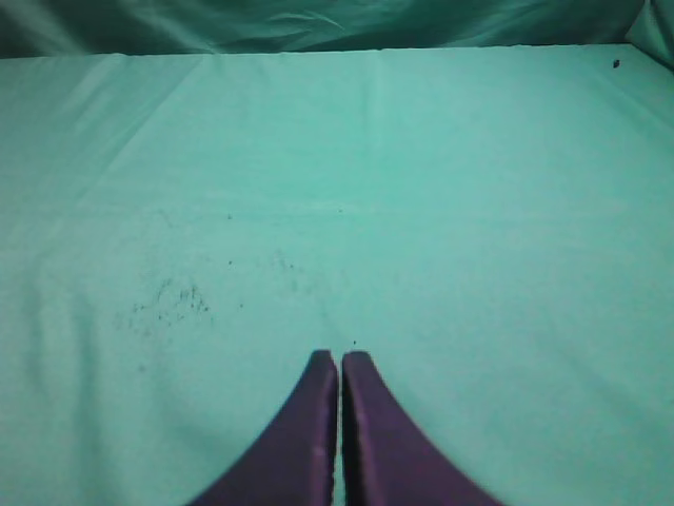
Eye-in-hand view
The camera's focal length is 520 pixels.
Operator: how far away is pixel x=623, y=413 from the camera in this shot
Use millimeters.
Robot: 244mm.
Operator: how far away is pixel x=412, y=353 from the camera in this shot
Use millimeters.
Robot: 282mm.
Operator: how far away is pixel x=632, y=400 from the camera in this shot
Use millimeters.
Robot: 249mm.
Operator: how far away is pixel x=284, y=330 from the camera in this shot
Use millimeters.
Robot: 303mm.
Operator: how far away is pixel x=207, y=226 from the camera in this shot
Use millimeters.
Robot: 390mm.
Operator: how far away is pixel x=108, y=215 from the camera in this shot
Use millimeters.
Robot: 412mm.
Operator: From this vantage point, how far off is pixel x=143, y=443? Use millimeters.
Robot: 255mm.
